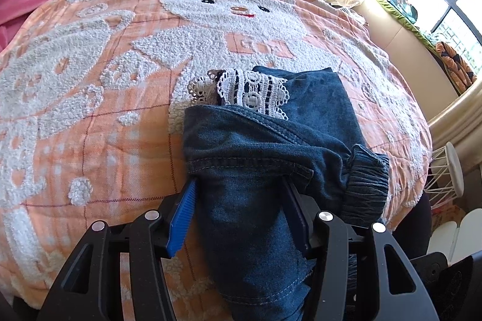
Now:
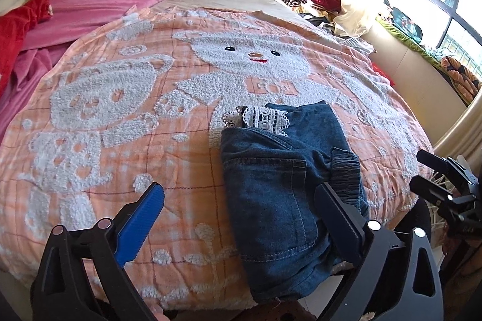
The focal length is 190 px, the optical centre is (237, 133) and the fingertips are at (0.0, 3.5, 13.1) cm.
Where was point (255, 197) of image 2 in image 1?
[238, 218]
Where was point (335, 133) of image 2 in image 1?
[345, 113]
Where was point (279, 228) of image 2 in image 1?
[277, 261]
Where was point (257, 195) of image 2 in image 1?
[242, 215]
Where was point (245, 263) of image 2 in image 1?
[229, 303]
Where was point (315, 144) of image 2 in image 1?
[322, 128]
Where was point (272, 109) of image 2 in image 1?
[265, 75]
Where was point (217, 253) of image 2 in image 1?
[189, 288]
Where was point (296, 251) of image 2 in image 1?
[296, 284]
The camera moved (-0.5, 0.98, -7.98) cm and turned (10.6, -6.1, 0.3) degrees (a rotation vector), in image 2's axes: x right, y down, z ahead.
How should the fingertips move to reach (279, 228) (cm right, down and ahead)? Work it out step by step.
In image 1: (277, 261)
Lens distortion: too large to triangulate
Depth ≈ 14.6 cm
Right of the camera ≈ 3.6 cm
Down from the camera ≈ 8.2 cm
Offset = (right, down, depth) - fingertips = (3.6, 8.2, 14.6) - (0.0, 3.5, 13.1) = (3.6, 4.7, 1.5) cm
If I closed now, would that point be between the fingertips? no
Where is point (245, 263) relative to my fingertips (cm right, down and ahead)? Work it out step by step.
In image 1: (229, 303)
Lens distortion: too large to triangulate
Depth ≈ 14.2 cm
Right of the camera ≈ 0.7 cm
Down from the camera ≈ 11.7 cm
Offset = (right, down, depth) - fingertips = (0.7, 11.7, 14.2) - (0.0, 3.5, 13.1) = (0.7, 8.2, 1.1) cm
If I closed now, would that point be between the fingertips? no
